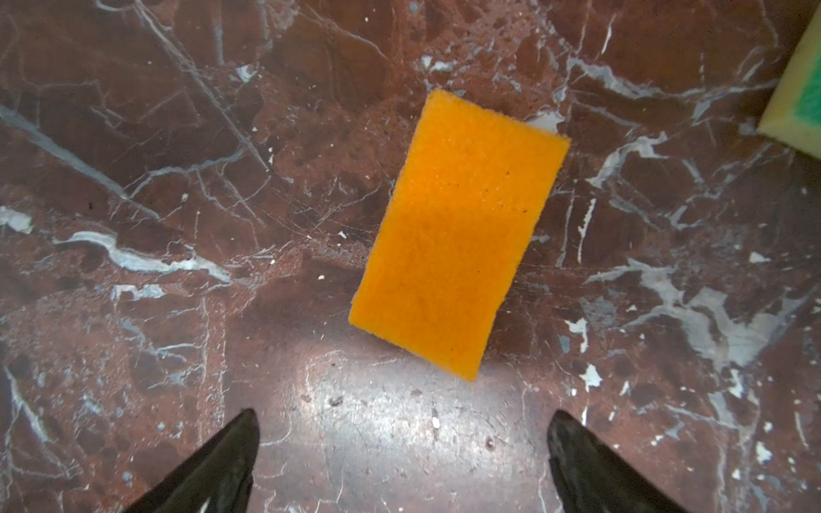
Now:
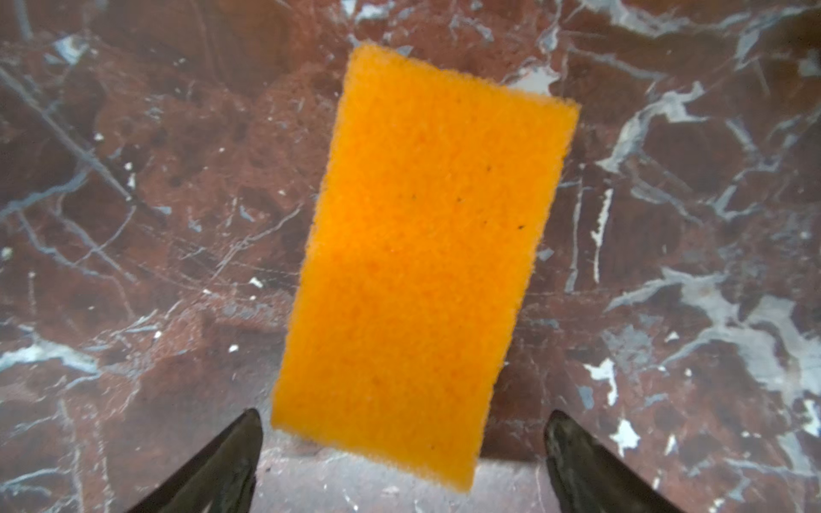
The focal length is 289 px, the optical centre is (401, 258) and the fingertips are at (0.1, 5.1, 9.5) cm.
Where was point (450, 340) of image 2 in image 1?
[471, 279]
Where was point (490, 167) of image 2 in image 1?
[508, 172]
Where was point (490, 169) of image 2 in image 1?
[508, 173]
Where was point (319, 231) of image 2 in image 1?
[395, 200]
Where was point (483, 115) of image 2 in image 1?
[507, 139]
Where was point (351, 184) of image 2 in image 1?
[419, 173]
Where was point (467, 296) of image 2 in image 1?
[485, 252]
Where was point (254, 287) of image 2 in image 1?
[341, 237]
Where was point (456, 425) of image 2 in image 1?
[469, 336]
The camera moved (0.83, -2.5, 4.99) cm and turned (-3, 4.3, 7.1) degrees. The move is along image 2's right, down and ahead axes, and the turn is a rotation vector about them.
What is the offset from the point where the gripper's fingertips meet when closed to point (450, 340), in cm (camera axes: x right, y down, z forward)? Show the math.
In image 1: (471, 279)
Lens distortion: small
Without the rotation = (471, 279) rotated by (3, -4.3, -7.1) degrees = (449, 256)
Shift in y = 256 - 340 = -84 px
Pixels from centre = 256 - 258 = -2 px
Depth = (focal length * move down - pixels from centre * move ahead) / shift = (289 * (-2.5) - (-2) * 4.99) / (-84) = (-722.5 - (-9.98)) / (-84) = -712.52 / (-84) = 8.5 cm
Right of the camera: about 1.5 cm
Down from the camera: about 2.2 cm
From the fingertips = (right, down, depth) - fingertips = (1.5, 2.2, 8.5) - (0.1, 5.1, 9.5) = (1.4, -2.9, -1.0) cm
Between the fingers? no
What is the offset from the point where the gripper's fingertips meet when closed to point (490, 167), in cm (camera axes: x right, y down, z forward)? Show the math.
In image 1: (508, 172)
Lens distortion: small, but non-square pixels can throw off triangulation
Depth: about 8.8 cm
Right of the camera: about 2.7 cm
Down from the camera: about -2.6 cm
From the fingertips = (right, down, depth) - fingertips = (2.7, -2.6, 8.8) - (0.1, 5.1, 9.5) = (2.6, -7.7, -0.7) cm
Between the fingers? no
